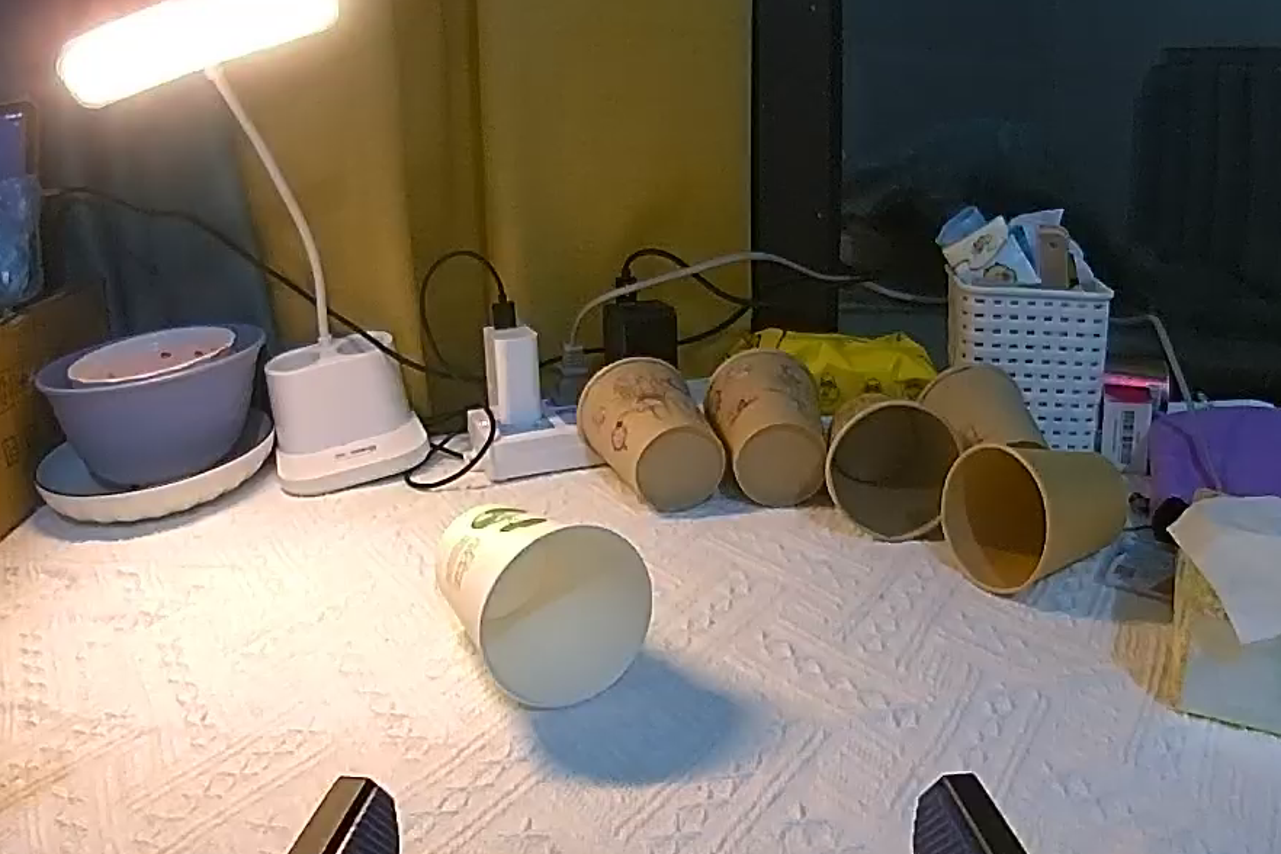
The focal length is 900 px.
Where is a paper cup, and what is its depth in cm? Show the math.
Position in the image: (552, 603)
Edges: (516, 698), (557, 524)
Apparent span = sqrt((557 - 516)**2 + (698 - 524)**2) = 179 px
Physical span ~ 6.7 cm
Depth = focal length * physical span / apparent span = 900 * 6.7 / 179 = 33.7 cm
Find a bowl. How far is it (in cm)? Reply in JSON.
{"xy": [141, 433], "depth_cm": 48.1}
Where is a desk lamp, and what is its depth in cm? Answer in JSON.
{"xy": [343, 413], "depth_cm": 56.0}
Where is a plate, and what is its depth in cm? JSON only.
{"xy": [60, 480], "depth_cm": 49.8}
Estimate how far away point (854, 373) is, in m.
0.542
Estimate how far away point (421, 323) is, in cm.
57.3
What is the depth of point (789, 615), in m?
0.393
